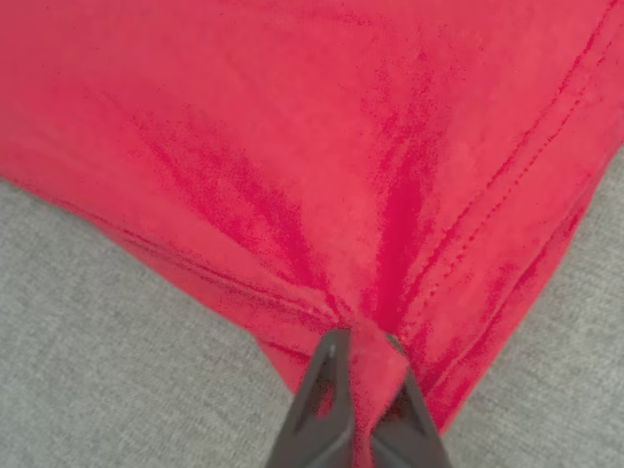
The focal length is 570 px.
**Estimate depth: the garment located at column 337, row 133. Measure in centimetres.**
15.6 centimetres.

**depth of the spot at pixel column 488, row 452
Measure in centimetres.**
12.8 centimetres.

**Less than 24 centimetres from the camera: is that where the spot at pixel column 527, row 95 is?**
Yes.

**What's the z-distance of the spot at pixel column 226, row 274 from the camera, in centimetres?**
14.4 centimetres.

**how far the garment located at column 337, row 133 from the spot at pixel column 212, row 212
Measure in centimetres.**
4.0 centimetres.

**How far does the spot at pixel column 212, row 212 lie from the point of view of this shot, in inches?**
6.2 inches.

